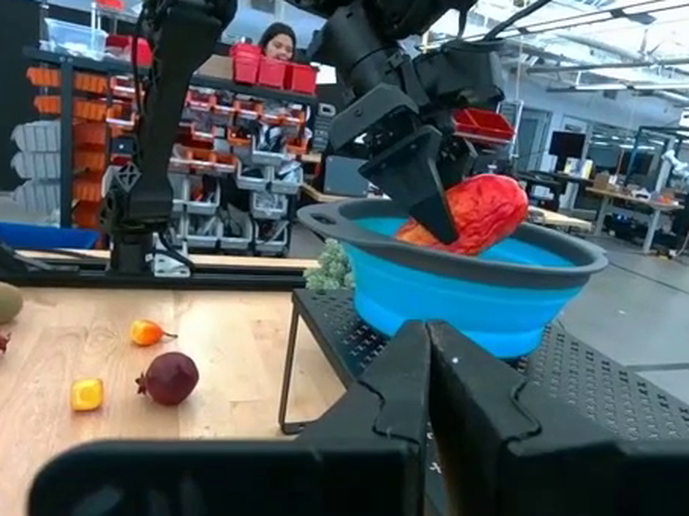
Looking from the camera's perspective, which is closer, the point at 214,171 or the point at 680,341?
the point at 214,171

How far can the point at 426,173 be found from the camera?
1.095 ft

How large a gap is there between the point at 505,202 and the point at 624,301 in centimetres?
461.1

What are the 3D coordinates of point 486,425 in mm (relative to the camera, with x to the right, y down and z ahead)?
(18, 22, 62)

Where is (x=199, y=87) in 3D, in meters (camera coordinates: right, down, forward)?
(-0.673, -0.796, 2.323)

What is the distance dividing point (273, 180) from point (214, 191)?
0.962 ft

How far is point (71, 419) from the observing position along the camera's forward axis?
43.5 cm

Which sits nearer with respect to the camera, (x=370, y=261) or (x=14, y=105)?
(x=370, y=261)

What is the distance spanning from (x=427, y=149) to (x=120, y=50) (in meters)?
2.848

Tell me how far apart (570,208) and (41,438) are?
6418 mm

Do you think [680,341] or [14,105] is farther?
[14,105]

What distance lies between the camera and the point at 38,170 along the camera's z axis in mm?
2616

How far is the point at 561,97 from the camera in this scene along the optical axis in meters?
5.616

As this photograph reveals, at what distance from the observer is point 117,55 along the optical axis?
2612mm

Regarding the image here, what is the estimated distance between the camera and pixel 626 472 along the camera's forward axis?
34mm

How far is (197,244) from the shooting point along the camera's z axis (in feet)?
7.895

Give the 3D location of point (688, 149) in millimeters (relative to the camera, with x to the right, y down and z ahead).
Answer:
(4180, -1326, 5668)

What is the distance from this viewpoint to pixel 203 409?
1.552 feet

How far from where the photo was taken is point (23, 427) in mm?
418

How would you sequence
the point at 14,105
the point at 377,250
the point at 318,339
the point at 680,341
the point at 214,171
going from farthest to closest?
1. the point at 14,105
2. the point at 680,341
3. the point at 214,171
4. the point at 318,339
5. the point at 377,250

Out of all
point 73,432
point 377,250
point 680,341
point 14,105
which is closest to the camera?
point 377,250

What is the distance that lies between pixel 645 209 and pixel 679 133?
97.4 centimetres

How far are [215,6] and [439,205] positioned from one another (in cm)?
40.6
